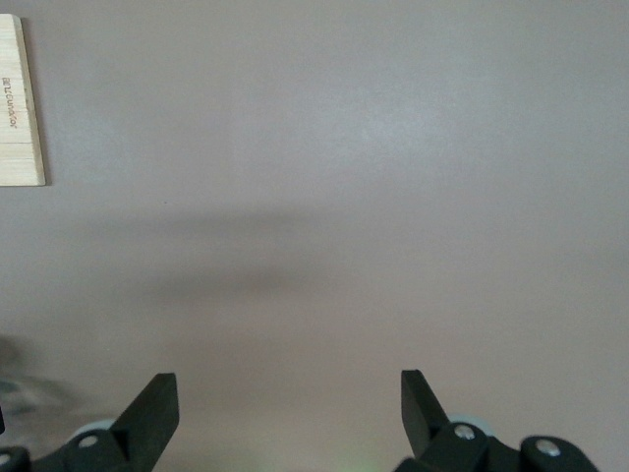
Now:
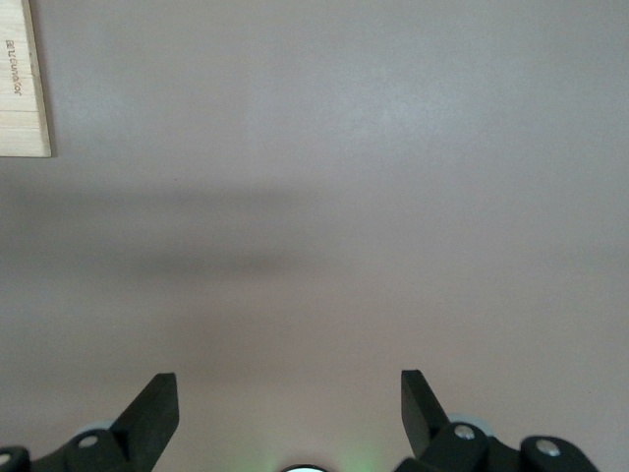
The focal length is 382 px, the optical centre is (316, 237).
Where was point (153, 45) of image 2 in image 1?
[141, 77]
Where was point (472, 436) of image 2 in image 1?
on the gripper
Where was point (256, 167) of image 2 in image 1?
[242, 188]
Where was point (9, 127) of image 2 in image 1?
[5, 158]
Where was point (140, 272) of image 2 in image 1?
[132, 294]
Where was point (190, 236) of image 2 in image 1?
[180, 257]
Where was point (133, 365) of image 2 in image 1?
[127, 387]
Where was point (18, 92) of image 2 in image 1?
[13, 126]
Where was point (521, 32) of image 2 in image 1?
[489, 52]
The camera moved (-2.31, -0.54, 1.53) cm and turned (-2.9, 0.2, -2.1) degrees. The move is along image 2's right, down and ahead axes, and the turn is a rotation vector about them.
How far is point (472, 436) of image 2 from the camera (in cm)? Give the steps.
In image 1: it moves with the camera, so can't triangulate
Depth: about 10.2 cm
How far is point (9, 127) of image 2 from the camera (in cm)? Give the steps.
In image 1: (5, 158)
Lens distortion: small
Without the rotation = (5, 158) rotated by (2.9, -0.2, 2.1) degrees = (2, 126)
Shift in x = 2 - 9 = -7 px, too small to triangulate
Depth: about 54.9 cm
